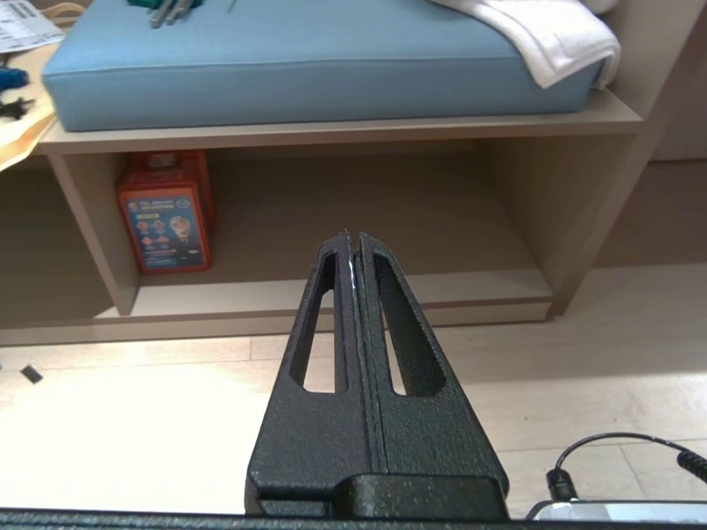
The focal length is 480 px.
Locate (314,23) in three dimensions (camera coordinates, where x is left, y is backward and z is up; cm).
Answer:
(5.3, -63.3, 31.9)

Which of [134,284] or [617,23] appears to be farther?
[134,284]

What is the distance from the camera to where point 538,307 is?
3.070 ft

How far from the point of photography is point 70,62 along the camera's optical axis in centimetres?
55.3

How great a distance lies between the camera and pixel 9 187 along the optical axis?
1049 millimetres

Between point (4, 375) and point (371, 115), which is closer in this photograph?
point (371, 115)

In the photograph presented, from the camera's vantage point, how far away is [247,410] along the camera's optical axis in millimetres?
790

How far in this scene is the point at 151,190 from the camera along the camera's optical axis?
2.545 feet

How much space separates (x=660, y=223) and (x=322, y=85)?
0.965 metres

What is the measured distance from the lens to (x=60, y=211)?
1.001 metres

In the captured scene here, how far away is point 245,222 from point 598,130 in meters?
0.657

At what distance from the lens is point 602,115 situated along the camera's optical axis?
683mm

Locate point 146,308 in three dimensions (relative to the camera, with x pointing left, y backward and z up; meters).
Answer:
(0.375, -0.839, -0.079)

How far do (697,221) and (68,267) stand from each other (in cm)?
140.1

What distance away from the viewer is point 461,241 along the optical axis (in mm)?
1005

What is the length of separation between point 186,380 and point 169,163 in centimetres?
38.8

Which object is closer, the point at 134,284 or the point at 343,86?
the point at 343,86

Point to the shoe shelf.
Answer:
(294, 294)
